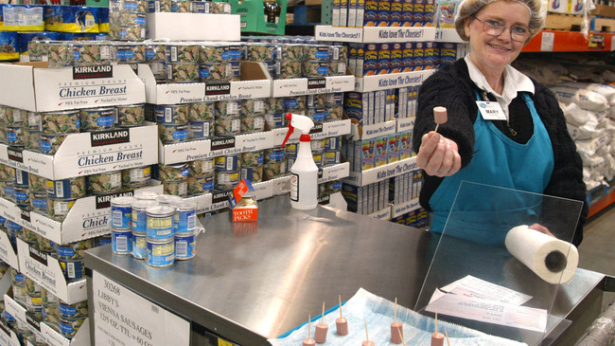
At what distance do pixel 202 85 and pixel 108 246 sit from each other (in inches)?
28.7

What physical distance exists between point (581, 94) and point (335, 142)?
3254 mm

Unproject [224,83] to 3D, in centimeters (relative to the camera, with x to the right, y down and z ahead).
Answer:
(-34, -36, 239)

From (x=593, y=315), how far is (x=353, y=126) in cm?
164

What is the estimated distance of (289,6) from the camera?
4556 mm

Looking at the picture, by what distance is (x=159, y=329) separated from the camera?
67.2 inches

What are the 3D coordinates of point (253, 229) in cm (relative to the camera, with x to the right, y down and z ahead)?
(-20, 21, 214)

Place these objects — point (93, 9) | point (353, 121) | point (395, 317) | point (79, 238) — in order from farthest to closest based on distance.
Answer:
point (93, 9) → point (353, 121) → point (79, 238) → point (395, 317)

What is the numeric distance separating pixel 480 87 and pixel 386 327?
3.52 feet

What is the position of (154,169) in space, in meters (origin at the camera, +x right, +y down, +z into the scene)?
(-0.60, -0.01, 2.30)

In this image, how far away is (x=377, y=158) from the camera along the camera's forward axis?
326 centimetres

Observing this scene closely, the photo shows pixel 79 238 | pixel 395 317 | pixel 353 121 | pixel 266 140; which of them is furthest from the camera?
pixel 353 121

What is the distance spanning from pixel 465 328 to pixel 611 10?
5308 millimetres

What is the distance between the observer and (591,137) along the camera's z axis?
511 cm

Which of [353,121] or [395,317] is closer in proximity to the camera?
[395,317]

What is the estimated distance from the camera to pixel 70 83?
6.50 ft

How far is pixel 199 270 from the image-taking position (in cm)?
178

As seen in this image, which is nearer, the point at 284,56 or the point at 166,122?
the point at 166,122

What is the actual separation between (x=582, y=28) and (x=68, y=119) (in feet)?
13.7

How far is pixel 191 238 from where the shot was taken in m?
1.85

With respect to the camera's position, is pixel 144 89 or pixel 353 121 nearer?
pixel 144 89

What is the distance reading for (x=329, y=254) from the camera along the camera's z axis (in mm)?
1932

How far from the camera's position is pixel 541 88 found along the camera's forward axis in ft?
7.57
